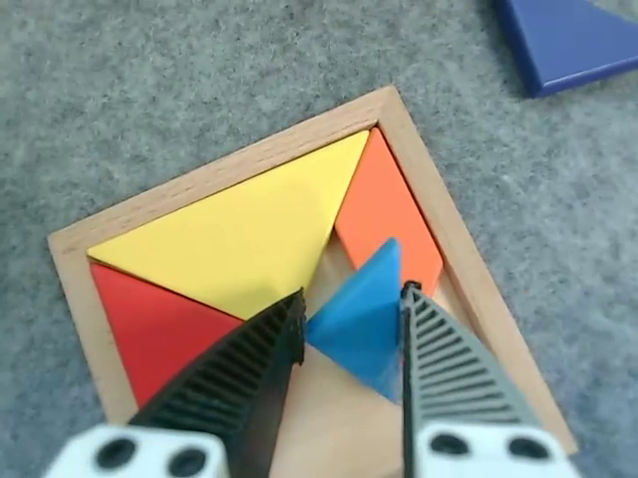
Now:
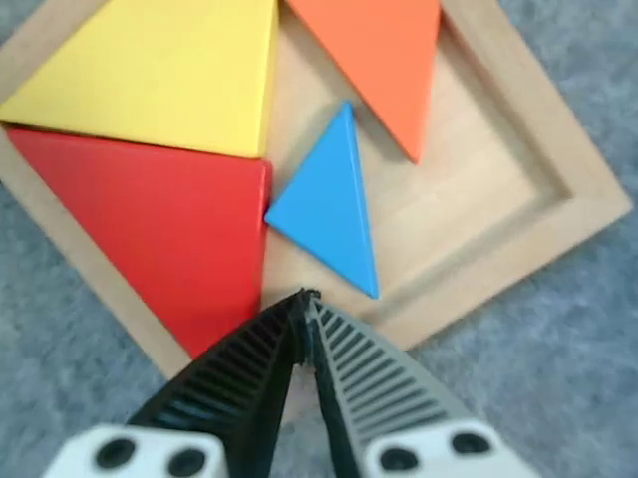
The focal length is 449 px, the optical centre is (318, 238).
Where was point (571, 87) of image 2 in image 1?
[535, 341]
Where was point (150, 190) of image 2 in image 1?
[192, 341]
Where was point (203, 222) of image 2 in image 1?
hidden
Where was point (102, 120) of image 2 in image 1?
[173, 277]
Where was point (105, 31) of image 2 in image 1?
[200, 215]
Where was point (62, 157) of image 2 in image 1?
[129, 297]
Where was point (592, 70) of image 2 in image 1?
[551, 331]
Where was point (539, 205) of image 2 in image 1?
hidden
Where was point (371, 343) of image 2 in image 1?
on the gripper
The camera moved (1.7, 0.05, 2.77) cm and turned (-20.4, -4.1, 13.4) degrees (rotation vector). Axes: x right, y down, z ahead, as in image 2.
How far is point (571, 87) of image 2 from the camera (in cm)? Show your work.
Match in image 1: (535, 341)
Lens distortion: small
Corrected for the turn = (535, 341) rotated by (20.4, 4.1, -13.4) degrees = (577, 122)
Parallax in y = 122 - 87 = 35 px
Pixels from centre = 122 - 238 = -116 px
Depth = (focal length × move down - pixels from centre × move ahead) / parallax = (449 × 0.05 - (-116) × 2.77) / 35 = (22.45 - (-321.32)) / 35 = 343.77 / 35 = 9.8 cm
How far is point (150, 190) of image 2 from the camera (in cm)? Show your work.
Match in image 1: (192, 341)
Lens distortion: small
Corrected for the turn = (192, 341) rotated by (20.4, 4.1, -13.4) degrees = (237, 202)
Parallax in x = 237 - 150 = 87 px
Pixels from centre = 237 - 318 = -81 px
Depth = (focal length × move right - pixels from centre × move ahead) / parallax = (449 × 1.7 - (-81) × 2.77) / 87 = (763.3 - (-224.37)) / 87 = 987.67 / 87 = 11.4 cm
